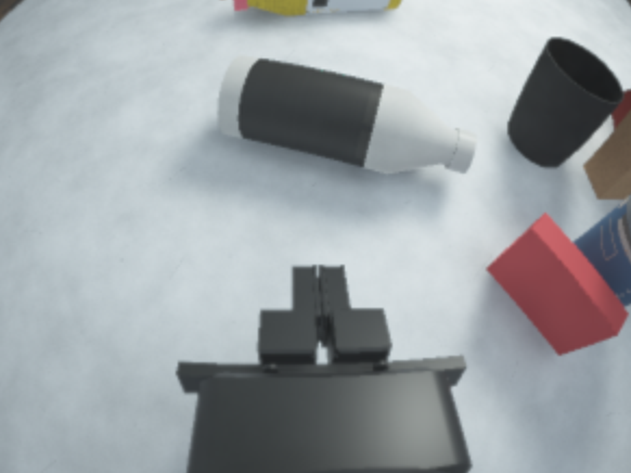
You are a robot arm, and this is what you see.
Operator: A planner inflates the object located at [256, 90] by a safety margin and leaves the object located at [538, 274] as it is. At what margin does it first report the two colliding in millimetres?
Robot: 55 mm
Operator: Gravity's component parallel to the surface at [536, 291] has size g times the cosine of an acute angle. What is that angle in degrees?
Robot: 0°
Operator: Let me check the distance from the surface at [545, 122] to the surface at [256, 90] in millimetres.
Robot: 213 mm
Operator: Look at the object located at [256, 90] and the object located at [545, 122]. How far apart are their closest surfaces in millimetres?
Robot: 63 mm
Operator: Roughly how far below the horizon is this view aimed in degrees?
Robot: 64°
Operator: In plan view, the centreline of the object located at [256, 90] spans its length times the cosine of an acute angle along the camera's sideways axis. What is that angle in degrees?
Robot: 16°
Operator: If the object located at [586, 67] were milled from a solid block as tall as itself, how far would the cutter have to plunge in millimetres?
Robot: 86 mm
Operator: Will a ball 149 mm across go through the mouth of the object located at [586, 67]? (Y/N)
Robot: N
